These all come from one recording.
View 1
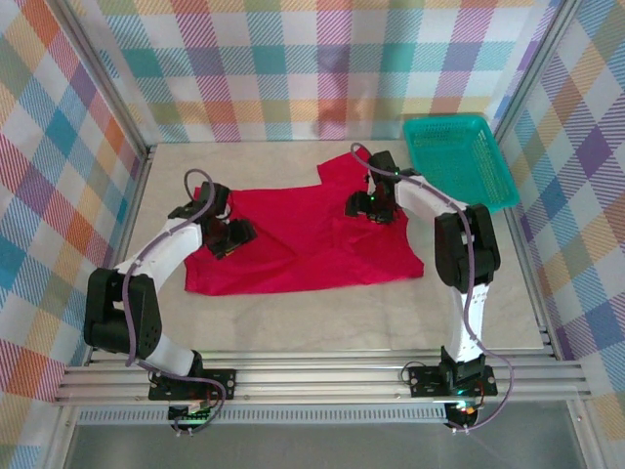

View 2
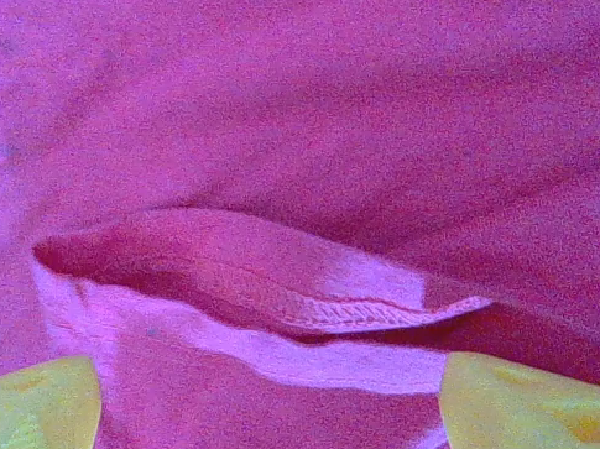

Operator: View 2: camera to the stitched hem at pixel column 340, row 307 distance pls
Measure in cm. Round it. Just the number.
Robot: 11
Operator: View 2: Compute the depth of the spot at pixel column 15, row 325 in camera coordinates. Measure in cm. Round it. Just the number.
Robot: 15
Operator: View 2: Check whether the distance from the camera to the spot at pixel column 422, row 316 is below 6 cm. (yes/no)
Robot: No
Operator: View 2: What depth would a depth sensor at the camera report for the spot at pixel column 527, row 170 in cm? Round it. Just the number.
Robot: 11
